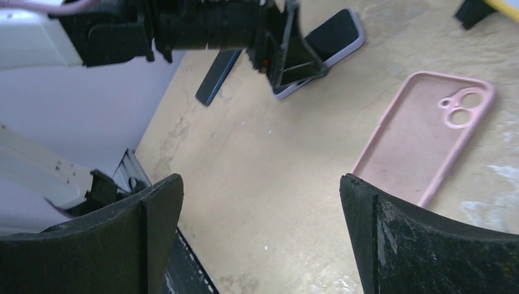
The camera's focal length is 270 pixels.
The side offset from the fingertips to the pale pink phone case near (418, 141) works out to 0.15 m right.
Looking down the gripper's axis, the fingertips are behind the pale pink phone case by 0.08 m.
